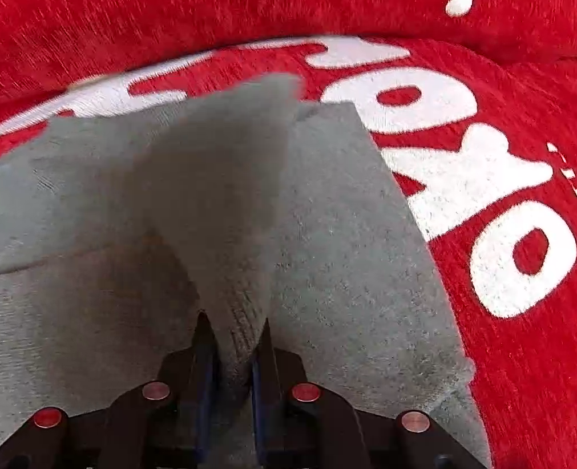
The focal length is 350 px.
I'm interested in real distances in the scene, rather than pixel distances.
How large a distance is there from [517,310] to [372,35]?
24.3 cm

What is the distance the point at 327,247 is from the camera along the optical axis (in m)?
0.148

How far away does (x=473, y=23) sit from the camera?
241 millimetres

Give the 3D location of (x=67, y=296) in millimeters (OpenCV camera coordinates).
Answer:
(-96, 28, 131)

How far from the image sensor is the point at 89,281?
134 mm

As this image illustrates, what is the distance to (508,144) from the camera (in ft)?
0.754

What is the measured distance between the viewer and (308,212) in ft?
0.509

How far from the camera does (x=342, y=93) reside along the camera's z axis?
0.224 meters

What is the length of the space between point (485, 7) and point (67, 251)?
361mm

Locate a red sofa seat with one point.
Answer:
(548, 357)

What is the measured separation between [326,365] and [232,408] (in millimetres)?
39

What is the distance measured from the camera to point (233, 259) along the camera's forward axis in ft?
0.434

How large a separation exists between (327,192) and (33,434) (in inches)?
5.68

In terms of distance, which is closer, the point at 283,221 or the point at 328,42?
the point at 283,221

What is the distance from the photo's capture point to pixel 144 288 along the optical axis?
13.4 centimetres

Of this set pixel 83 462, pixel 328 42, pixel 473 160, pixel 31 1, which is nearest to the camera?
pixel 83 462

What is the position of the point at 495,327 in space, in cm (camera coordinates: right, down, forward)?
(11.0, 4.8, 15.8)
